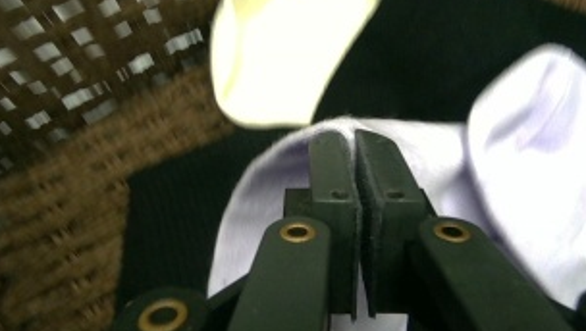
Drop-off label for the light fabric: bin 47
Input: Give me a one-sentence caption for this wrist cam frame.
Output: A dark gripper reaches over soft fabric items lying against a brown woven surface.
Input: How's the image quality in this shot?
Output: It's soft and a bit blurry, with the brightest fabric close to washed out.
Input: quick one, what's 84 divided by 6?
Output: 14
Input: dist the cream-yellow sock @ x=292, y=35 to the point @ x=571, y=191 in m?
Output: 0.125 m
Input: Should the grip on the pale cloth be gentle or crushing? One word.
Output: Gentle
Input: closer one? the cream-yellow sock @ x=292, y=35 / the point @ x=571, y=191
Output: The point @ x=571, y=191
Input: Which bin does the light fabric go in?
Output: Bin 47
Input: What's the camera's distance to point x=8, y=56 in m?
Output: 0.151 m
